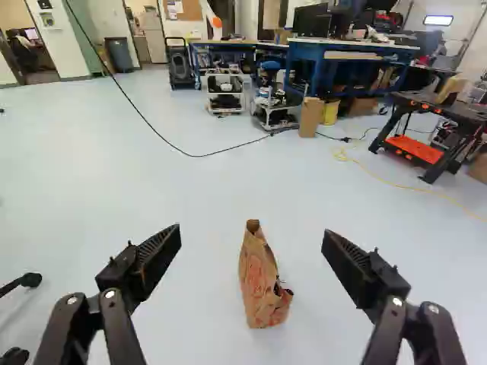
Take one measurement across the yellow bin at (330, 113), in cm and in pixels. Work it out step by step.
True size ≈ 31.2 cm
Opposite edges: (330, 124), (332, 102)
Apparent size = √((332 − 330)² + (124 − 102)²) = 22 px
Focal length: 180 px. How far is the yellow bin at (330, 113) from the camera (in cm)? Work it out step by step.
Distance = focal length × true size / apparent size = 180 × 31.2 / 22 = 255.3 cm
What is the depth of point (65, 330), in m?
0.082
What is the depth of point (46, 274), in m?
0.942
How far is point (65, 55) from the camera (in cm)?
409.4
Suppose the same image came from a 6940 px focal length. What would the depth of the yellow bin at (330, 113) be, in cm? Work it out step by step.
Distance = focal length × true size / apparent size = 6940 × 31.2 / 22 = 9842.2 cm
